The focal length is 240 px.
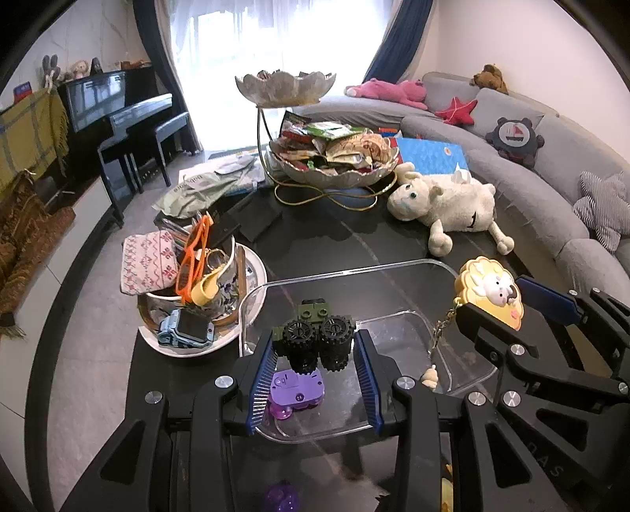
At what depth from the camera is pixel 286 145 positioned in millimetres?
471

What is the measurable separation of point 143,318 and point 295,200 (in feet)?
1.253

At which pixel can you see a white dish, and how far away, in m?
[252, 260], 0.360 m

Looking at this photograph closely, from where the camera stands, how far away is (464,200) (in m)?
0.402

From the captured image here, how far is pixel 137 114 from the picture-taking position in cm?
100.0

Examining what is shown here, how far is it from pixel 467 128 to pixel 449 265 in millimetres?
1731

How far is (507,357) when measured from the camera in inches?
2.83

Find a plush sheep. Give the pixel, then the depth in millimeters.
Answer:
(449, 205), 403 millimeters

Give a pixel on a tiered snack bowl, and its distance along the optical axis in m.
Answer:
[335, 158], 0.413 m

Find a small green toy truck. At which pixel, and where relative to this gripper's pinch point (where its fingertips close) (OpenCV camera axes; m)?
[315,339], offset (0.000, -0.006, -0.028)

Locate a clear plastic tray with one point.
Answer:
(445, 272)

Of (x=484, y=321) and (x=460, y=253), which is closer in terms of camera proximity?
(x=484, y=321)

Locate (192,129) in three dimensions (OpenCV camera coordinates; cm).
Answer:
(-120.7, -141.2, 185.0)

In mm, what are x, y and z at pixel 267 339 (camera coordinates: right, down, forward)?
(-21, 29, 104)

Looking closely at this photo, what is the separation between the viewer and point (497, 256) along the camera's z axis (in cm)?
40.3

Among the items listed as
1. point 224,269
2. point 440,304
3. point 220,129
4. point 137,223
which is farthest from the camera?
point 220,129

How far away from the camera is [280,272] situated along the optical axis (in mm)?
373

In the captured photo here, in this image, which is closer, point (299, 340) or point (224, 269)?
point (299, 340)

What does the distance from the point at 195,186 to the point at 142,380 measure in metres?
0.325

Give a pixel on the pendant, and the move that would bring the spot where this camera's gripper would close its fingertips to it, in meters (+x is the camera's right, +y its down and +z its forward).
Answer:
(492,292), offset (0.106, -0.024, -0.014)

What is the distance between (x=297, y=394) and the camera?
0.220 m

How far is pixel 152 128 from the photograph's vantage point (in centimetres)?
122.1

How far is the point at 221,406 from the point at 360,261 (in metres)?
0.349
